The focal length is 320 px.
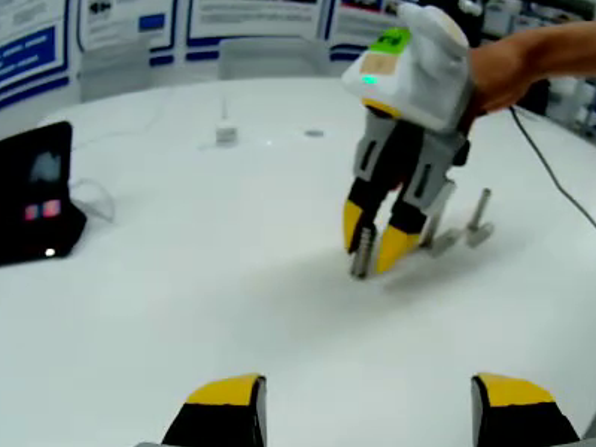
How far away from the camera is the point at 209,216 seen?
348mm

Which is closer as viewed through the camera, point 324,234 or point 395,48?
point 395,48

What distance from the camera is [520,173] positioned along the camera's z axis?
0.54 metres

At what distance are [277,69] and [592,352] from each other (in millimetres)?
1165

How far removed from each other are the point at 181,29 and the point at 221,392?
2161 millimetres

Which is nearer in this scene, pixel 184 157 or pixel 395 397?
pixel 395 397

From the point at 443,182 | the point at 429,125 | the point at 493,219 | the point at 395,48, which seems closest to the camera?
the point at 395,48

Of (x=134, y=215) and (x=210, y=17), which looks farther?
(x=210, y=17)

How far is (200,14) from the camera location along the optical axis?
1.64 meters

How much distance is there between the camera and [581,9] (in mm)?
1238

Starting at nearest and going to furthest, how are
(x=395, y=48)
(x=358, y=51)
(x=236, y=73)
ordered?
1. (x=395, y=48)
2. (x=236, y=73)
3. (x=358, y=51)

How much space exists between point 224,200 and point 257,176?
71 millimetres

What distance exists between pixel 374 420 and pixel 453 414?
5.7cm

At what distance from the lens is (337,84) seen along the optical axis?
102.9 centimetres

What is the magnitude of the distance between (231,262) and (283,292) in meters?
0.06

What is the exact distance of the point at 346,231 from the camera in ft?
0.88

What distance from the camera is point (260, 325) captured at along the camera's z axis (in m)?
0.24

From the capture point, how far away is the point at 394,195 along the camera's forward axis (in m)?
0.41

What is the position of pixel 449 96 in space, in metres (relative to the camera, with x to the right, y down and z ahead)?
(0.088, -0.078, 0.164)

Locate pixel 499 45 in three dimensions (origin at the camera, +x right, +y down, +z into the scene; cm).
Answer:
(15.0, -14.5, 18.3)

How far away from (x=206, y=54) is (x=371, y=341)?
2121 mm

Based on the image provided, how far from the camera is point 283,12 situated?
183.5 centimetres

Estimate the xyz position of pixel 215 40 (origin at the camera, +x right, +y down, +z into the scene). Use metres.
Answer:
(-0.601, -1.181, 1.797)
